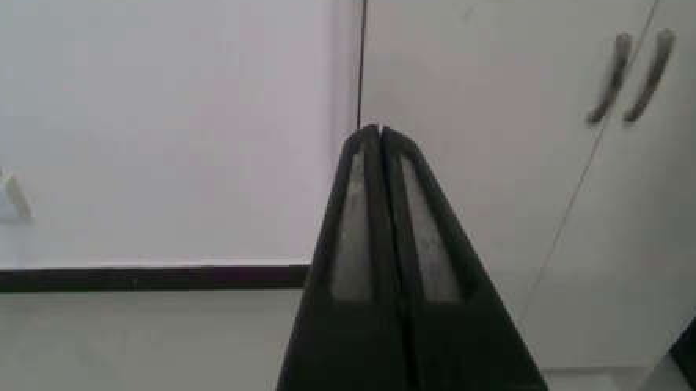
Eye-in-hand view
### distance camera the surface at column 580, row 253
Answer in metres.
Estimated at 0.590 m.

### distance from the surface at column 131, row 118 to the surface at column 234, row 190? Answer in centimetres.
Approximately 19.1 cm.

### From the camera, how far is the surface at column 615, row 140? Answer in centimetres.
48.2 cm, roughly.

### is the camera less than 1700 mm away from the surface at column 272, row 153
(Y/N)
Y

